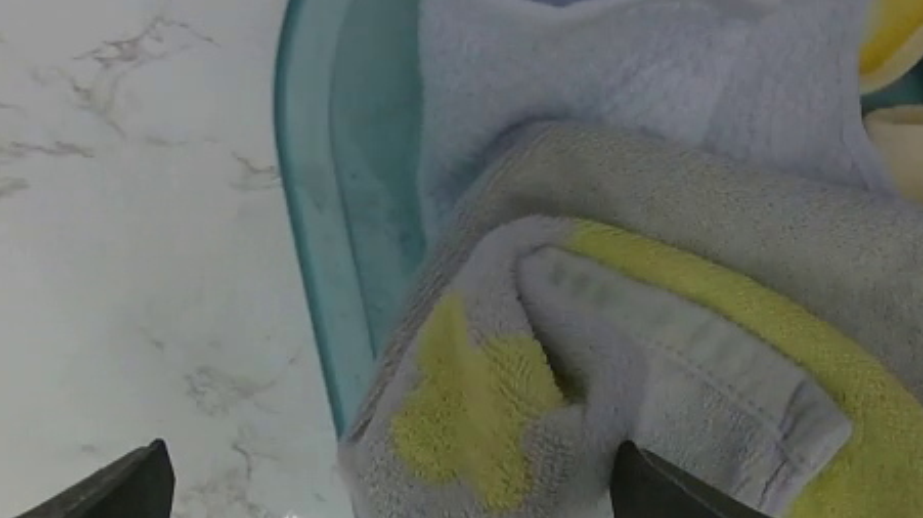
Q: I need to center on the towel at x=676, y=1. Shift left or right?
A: Right.
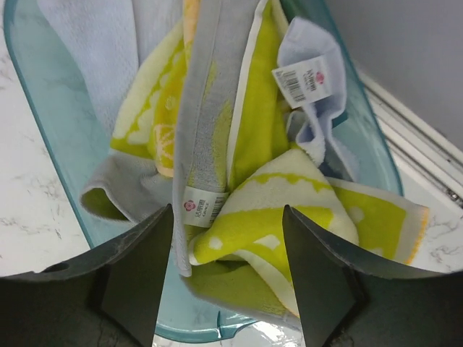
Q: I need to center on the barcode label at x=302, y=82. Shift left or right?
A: Right.
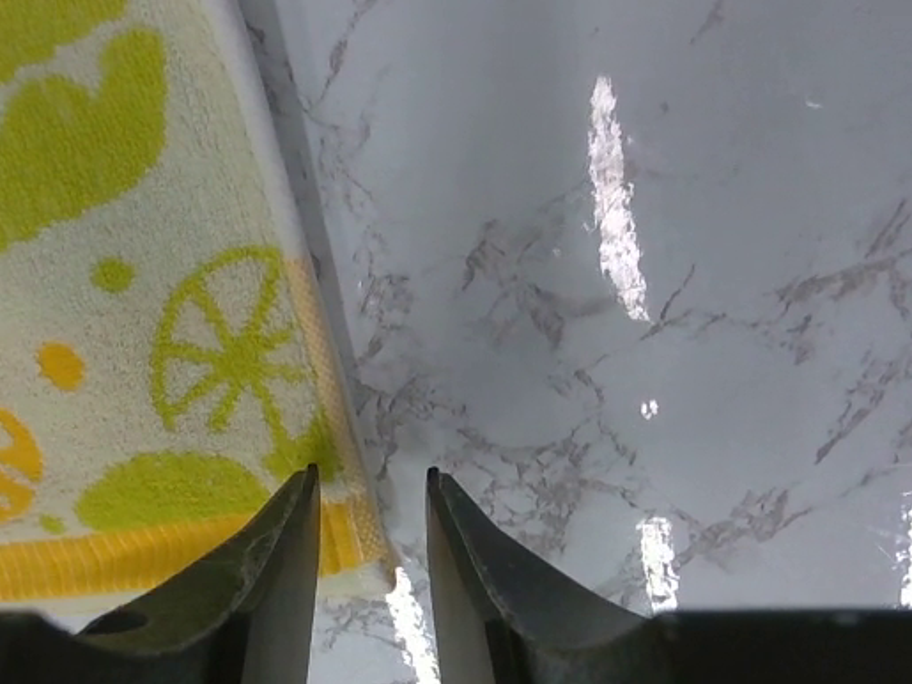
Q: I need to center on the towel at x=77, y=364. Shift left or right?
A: Left.
